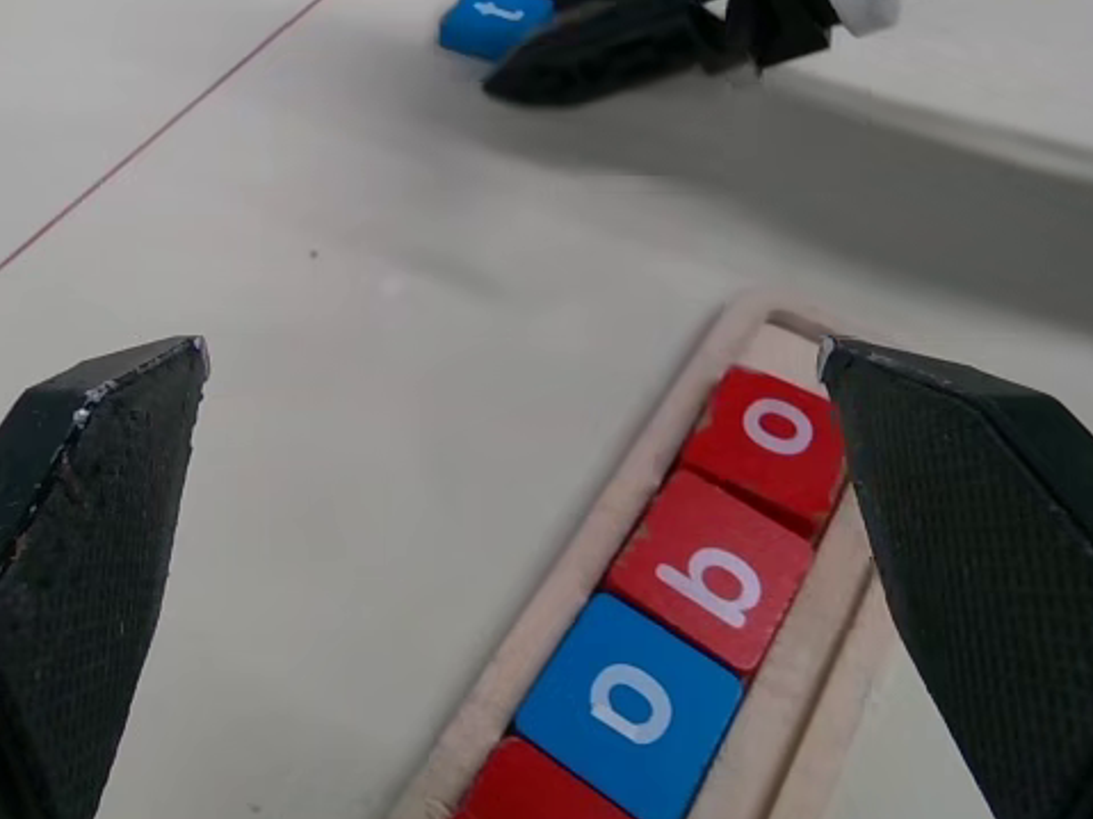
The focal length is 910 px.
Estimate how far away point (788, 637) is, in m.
0.167
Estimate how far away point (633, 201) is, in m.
0.239
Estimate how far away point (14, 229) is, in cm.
24.1
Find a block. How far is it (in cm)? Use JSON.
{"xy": [628, 706], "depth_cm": 15.7}
